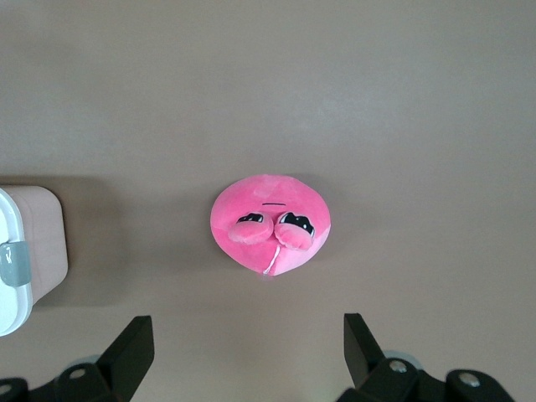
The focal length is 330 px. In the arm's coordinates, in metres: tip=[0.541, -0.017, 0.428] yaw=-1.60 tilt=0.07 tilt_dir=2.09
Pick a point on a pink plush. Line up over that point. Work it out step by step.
Pink plush: at (270, 222)
Going straight down, the gripper lands at: (273, 211)
Error right in the picture: about -0.002 m
Error up in the picture: about -0.008 m
Picture right, in the arm's axes = (cos(yaw), sin(yaw)) = (cos(-1.60), sin(-1.60)) = (-0.029, -1.000)
Picture up, in the arm's axes = (-sin(yaw), cos(yaw)) = (1.000, -0.029)
Move = error right * picture right + error up * picture up = -0.002 * (-0.029, -1.000) + (-0.008) * (1.000, -0.029) = (-0.008, 0.002) m
New position = tip + move = (0.541, -0.017) + (-0.008, 0.002) = (0.533, -0.015) m
Length of the move = sqrt((-0.008)^2 + 0.002^2) = 0.008 m
Lined up to begin with (within 0.02 m)? 0.008 < 0.02, so yes
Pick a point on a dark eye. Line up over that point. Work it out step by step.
Dark eye: at (289, 218)
Going straight down, the gripper lands at: (273, 211)
Error right in the picture: about 0.023 m
Error up in the picture: about -0.003 m
Picture right, in the arm's axes = (cos(yaw), sin(yaw)) = (cos(-1.60), sin(-1.60)) = (-0.029, -1.000)
Picture up, in the arm's axes = (-sin(yaw), cos(yaw)) = (1.000, -0.029)
Move = error right * picture right + error up * picture up = 0.023 * (-0.029, -1.000) + (-0.003) * (1.000, -0.029) = (-0.004, -0.023) m
New position = tip + move = (0.541, -0.017) + (-0.004, -0.023) = (0.537, -0.040) m
Length of the move = sqrt((-0.004)^2 + (-0.023)^2) = 0.023 m
Lined up to begin with (within 0.02 m)? 0.023 >= 0.02, so no
